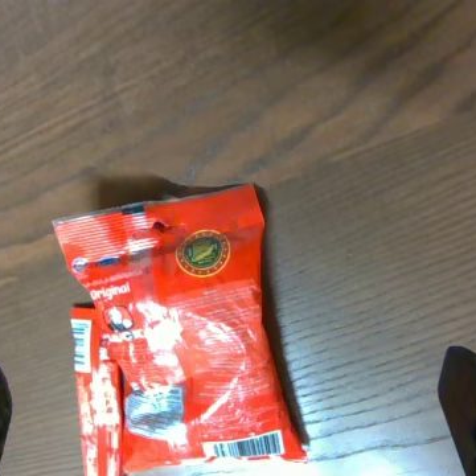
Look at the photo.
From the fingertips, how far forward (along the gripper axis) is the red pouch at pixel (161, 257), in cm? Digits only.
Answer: 13.4
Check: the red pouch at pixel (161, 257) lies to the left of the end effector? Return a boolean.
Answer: True
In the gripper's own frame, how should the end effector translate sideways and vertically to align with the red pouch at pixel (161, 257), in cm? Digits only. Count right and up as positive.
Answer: [-2.8, -3.5]
